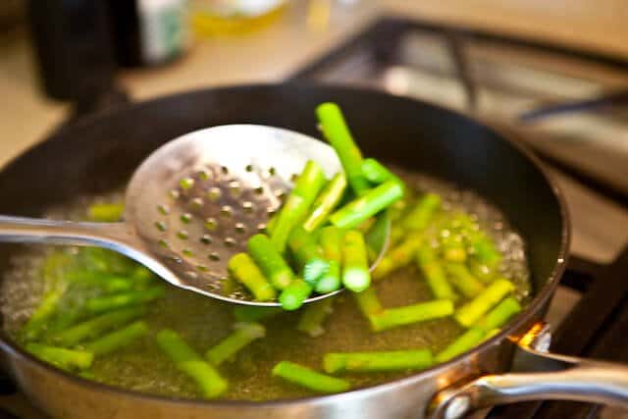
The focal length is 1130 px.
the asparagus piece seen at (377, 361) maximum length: 4.7 cm
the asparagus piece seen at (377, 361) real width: 0.8 cm
